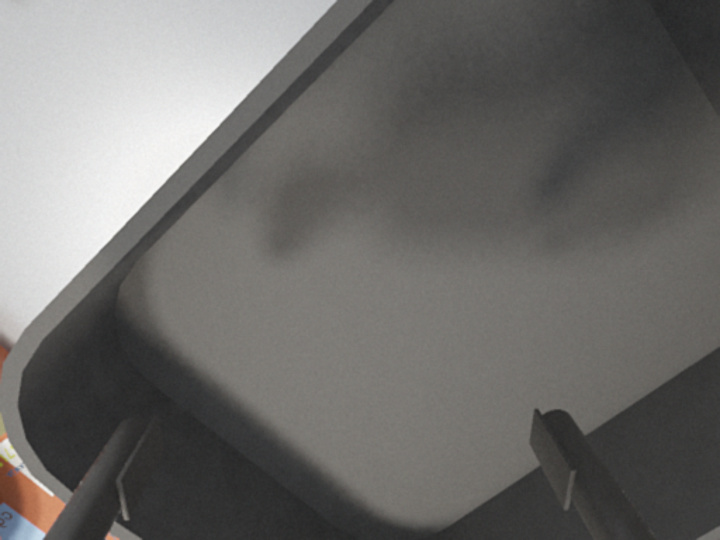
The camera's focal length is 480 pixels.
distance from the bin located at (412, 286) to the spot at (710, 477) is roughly 124 mm
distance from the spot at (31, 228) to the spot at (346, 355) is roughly 130 mm
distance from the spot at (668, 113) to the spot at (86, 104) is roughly 203 mm
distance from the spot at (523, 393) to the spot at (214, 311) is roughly 135 mm
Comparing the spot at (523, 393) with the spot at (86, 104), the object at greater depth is the spot at (523, 393).
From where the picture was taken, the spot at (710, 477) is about 169 mm away.
